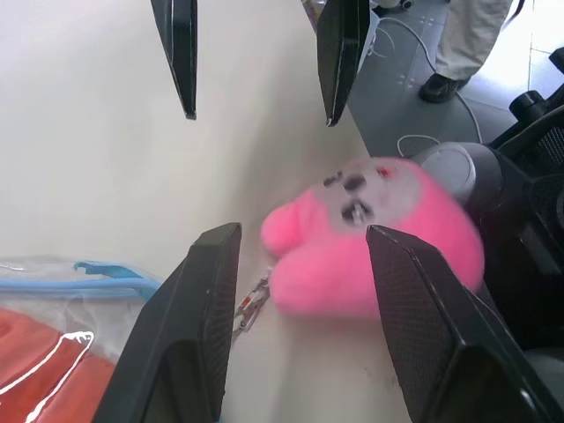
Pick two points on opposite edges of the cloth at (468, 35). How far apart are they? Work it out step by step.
Physical span: about 15.8 cm
Endpoints: (444, 29), (494, 43)
Span in pixels = sqrt((494 - 444)^2 + (43 - 29)^2) = 52 px
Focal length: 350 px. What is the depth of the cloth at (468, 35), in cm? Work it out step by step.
Distance = focal length * physical span / span in pixels = 350 * 15.8 / 52 = 106.3 cm
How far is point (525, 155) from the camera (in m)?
0.459
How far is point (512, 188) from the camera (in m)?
0.379
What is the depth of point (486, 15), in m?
1.010
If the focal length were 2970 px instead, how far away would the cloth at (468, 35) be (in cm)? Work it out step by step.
Distance = focal length * physical span / span in pixels = 2970 * 15.8 / 52 = 902.4 cm
